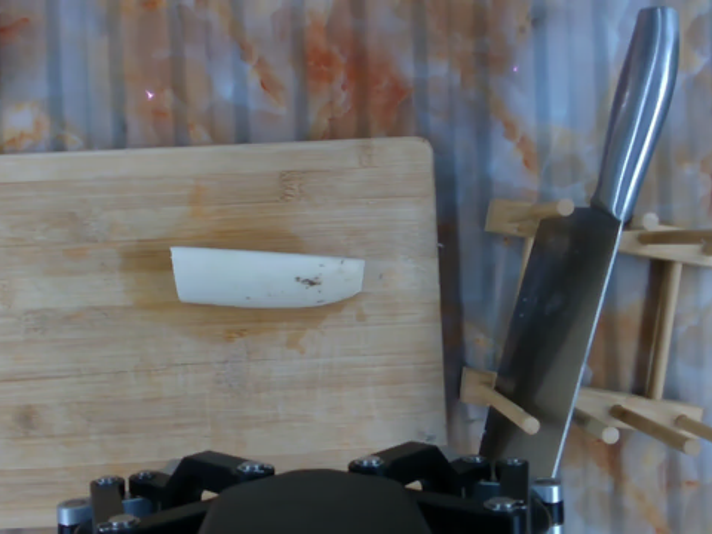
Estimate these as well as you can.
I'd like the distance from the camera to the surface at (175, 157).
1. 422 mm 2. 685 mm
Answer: 1
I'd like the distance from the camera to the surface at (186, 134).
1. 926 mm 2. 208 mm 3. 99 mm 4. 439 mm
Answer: 4
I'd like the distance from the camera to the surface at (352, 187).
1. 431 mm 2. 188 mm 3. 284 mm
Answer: 1
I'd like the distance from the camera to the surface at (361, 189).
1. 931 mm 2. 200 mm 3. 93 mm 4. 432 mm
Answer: 4
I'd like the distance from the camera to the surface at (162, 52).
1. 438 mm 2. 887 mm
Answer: 1
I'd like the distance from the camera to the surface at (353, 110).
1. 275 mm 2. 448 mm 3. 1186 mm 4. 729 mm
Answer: 2
